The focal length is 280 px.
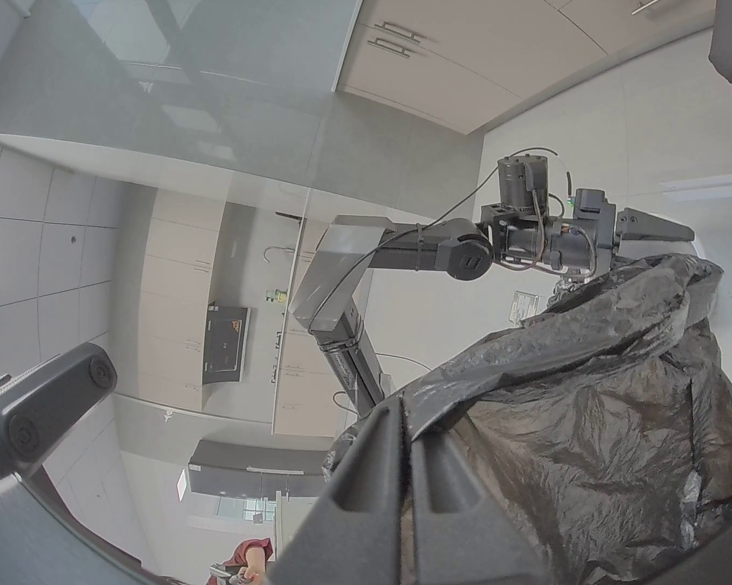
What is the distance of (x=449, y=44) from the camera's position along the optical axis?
0.63m

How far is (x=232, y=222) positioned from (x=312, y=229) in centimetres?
93.6

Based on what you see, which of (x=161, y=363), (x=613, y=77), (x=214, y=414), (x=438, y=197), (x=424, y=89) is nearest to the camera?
(x=613, y=77)

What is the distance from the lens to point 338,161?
1.08m

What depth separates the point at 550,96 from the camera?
767 mm

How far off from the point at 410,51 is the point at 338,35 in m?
0.54

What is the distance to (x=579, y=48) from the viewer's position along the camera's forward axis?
45.4cm

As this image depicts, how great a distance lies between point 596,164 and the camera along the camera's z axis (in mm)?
615

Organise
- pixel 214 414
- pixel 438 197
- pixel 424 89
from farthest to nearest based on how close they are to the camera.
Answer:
pixel 214 414, pixel 438 197, pixel 424 89

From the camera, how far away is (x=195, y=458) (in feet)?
8.42

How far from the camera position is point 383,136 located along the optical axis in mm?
1100

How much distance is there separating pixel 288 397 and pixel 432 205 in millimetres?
2359

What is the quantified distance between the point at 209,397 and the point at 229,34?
3351 mm

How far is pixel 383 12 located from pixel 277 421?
3168mm

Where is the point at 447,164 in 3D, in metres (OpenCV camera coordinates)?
(0.377, -0.600, 1.191)

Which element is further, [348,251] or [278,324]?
[278,324]

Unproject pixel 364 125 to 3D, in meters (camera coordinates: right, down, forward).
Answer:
(-0.022, -0.710, 1.073)

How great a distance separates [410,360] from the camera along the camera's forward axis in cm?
170.7

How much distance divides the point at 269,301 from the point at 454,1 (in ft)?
9.66

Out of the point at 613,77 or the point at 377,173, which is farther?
the point at 377,173

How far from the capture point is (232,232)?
278.9cm

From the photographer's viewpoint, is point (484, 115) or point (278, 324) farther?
point (278, 324)

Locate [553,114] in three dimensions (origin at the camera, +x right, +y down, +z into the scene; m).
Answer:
(0.693, -0.656, 0.771)
